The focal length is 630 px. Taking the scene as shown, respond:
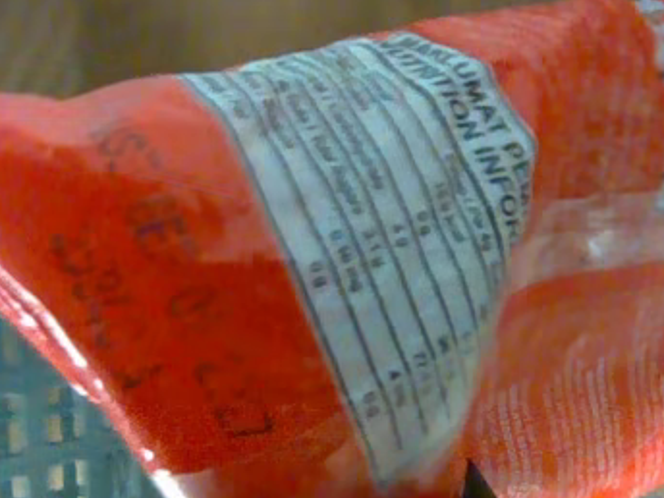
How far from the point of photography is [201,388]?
5.9 cm

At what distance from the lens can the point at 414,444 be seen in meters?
0.066

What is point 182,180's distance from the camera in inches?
2.42

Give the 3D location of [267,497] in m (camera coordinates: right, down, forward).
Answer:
(-0.006, 0.024, 0.061)

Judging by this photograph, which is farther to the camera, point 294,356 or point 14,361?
point 14,361

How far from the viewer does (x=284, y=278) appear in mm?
61

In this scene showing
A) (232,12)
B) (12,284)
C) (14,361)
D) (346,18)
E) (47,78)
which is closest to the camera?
(12,284)

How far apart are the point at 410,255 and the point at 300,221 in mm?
13

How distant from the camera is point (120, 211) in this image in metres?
0.060

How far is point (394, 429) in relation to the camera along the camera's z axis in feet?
0.213

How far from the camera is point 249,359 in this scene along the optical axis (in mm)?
60

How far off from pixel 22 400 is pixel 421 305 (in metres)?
0.237

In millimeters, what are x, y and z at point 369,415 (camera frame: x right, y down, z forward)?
(4, 17, 64)

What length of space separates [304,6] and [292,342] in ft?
0.901

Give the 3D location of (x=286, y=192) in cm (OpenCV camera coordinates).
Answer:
(-0.4, -0.6, 6.3)

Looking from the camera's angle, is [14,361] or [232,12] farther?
[232,12]

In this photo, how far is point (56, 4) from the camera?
605 millimetres

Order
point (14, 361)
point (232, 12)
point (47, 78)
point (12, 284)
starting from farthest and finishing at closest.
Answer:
1. point (47, 78)
2. point (232, 12)
3. point (14, 361)
4. point (12, 284)

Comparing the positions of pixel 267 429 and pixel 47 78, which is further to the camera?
pixel 47 78

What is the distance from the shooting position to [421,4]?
242mm

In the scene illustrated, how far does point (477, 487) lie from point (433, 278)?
1.19 inches

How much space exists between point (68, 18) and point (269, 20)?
0.364 metres
